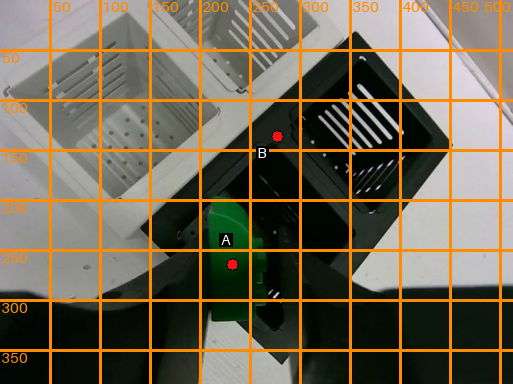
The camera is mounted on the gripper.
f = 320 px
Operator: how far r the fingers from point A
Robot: Around 2.4 centimetres, I'd say.
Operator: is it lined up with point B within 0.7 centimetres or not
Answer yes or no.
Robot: no
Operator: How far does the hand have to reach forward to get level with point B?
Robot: Point B: 6.5 centimetres.
